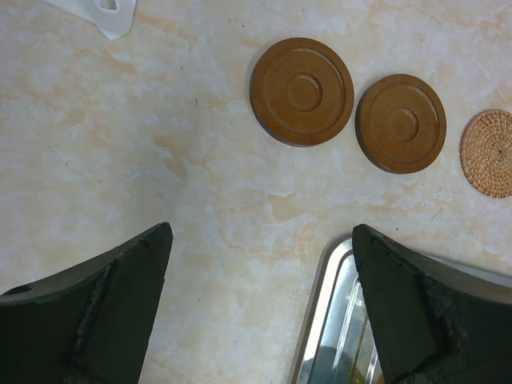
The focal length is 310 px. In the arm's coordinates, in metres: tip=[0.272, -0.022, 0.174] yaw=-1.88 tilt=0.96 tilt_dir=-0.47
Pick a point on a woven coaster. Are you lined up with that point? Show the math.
Woven coaster: pixel (486, 146)
Spot straight below the gripper: (227, 223)
Error right in the image ≈ 0.308 m
Error up in the image ≈ 0.090 m
Image right, in the arm's axes = (cos(yaw), sin(yaw)) = (cos(-1.88), sin(-1.88)) = (-0.304, -0.953)
Image up, in the arm's axes = (-sin(yaw), cos(yaw)) = (0.953, -0.304)
Move = error right * image right + error up * image up = 0.308 * (-0.304, -0.953) + 0.090 * (0.953, -0.304) = (-0.008, -0.321) m
Target = tip + move = (0.272, -0.022) + (-0.008, -0.321) = (0.264, -0.343) m
Distance to move = sqrt((-0.008)^2 + (-0.321)^2) = 0.321 m
Lined up (within 0.02 m)? 0.321 >= 0.02, so no
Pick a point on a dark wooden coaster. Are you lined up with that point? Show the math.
Dark wooden coaster: pixel (301, 82)
Spot straight below the gripper: (227, 223)
Error right in the image ≈ 0.071 m
Error up in the image ≈ 0.142 m
Image right, in the arm's axes = (cos(yaw), sin(yaw)) = (cos(-1.88), sin(-1.88)) = (-0.304, -0.953)
Image up, in the arm's axes = (-sin(yaw), cos(yaw)) = (0.953, -0.304)
Move = error right * image right + error up * image up = 0.071 * (-0.304, -0.953) + 0.142 * (0.953, -0.304) = (0.114, -0.111) m
Target = tip + move = (0.272, -0.022) + (0.114, -0.111) = (0.386, -0.133) m
Distance to move = sqrt(0.114^2 + (-0.111)^2) = 0.159 m
Lined up (within 0.02 m)? 0.159 >= 0.02, so no
